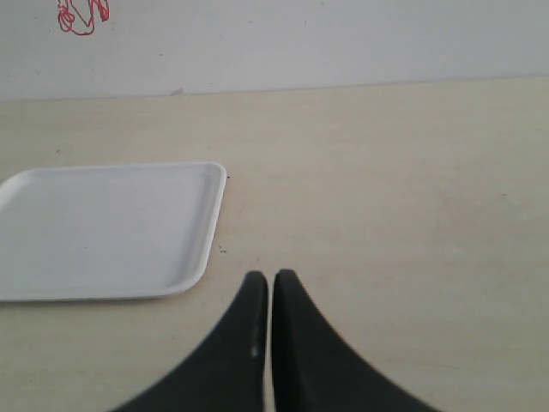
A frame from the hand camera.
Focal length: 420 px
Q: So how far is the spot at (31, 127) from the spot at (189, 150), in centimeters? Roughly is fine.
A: about 28 centimeters
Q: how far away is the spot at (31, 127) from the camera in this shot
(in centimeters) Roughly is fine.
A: about 64 centimeters
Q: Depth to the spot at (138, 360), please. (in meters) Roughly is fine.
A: about 0.30 meters
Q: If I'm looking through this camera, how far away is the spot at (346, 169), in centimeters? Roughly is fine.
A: about 48 centimeters
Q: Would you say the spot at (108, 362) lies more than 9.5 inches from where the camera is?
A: yep
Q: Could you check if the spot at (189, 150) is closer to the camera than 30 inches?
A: yep
